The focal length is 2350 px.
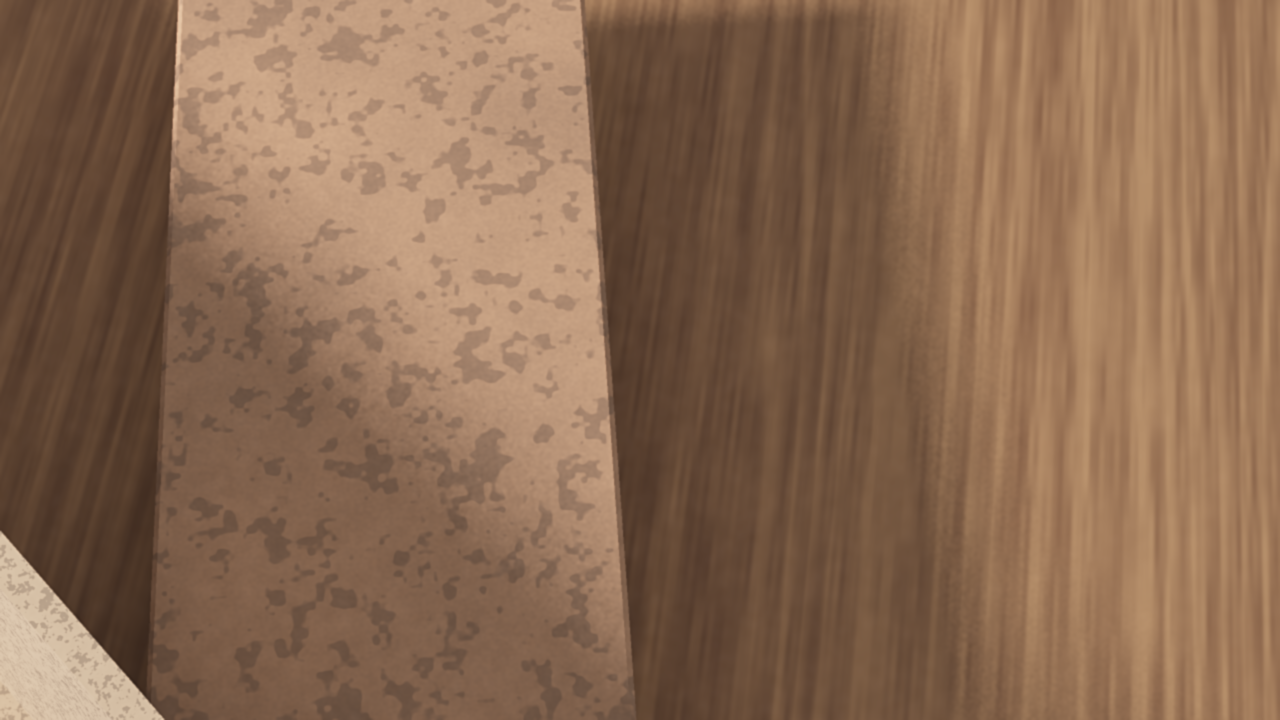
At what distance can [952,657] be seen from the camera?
0.36 metres

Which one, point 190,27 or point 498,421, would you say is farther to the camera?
point 190,27

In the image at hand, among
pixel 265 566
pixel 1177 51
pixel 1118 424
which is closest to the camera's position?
pixel 265 566

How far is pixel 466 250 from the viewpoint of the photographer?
0.36m

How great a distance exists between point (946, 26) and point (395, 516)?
0.495 feet

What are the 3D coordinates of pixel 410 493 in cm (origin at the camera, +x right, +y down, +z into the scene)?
(-3.3, 1.9, 33.8)

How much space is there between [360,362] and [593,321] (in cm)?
3.5

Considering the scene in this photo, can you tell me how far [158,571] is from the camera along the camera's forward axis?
1.084ft

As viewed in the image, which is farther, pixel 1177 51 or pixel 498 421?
pixel 1177 51

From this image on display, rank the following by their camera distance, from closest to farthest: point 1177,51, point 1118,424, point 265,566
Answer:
point 265,566 < point 1118,424 < point 1177,51

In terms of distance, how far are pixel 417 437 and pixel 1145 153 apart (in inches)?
5.74

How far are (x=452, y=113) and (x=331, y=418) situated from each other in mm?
58

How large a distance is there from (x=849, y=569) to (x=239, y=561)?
9.6 centimetres

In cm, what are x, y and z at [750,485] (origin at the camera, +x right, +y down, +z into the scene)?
(1.8, 2.0, 37.4)

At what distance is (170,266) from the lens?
358 millimetres

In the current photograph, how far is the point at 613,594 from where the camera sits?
330 mm

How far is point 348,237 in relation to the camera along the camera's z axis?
361 mm

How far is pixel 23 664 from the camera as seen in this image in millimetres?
311

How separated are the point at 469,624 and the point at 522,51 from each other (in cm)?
10.2

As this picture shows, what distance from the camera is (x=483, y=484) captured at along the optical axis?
33.9 centimetres

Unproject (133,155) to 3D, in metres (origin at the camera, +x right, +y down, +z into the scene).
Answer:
(-0.088, -0.035, 0.406)

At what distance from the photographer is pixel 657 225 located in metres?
0.40

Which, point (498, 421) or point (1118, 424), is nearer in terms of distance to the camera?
point (498, 421)
